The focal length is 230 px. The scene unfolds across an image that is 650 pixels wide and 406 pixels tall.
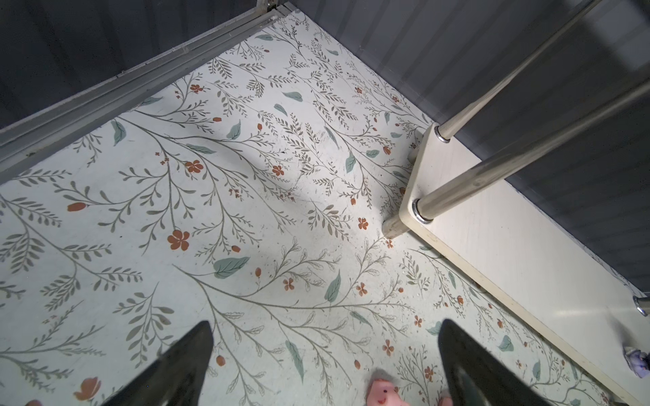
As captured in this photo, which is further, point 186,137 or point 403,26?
point 403,26

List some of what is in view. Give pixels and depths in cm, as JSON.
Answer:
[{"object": "pig", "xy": [382, 391], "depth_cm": 21.0}]

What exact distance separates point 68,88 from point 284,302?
0.332 metres

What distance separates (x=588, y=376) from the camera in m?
0.368

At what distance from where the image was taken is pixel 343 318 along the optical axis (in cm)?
24.3

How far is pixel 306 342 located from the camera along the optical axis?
0.218 metres

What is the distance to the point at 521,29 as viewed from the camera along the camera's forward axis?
0.385m

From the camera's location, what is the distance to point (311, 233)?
0.879 ft

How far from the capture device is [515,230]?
0.333 metres

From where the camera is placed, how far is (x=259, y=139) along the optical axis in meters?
0.292

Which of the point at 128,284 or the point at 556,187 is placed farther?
the point at 556,187

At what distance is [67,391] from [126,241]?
96 mm

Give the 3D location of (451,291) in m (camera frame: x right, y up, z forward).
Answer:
(0.177, -0.116, 0.322)

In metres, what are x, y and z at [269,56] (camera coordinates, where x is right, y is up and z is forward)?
(-0.089, 0.219, 0.364)

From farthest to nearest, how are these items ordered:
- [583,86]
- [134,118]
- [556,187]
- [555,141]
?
1. [556,187]
2. [583,86]
3. [134,118]
4. [555,141]

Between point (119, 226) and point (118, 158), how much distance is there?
0.213ft

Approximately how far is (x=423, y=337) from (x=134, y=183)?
0.344 meters

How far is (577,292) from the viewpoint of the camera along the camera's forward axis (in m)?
0.335
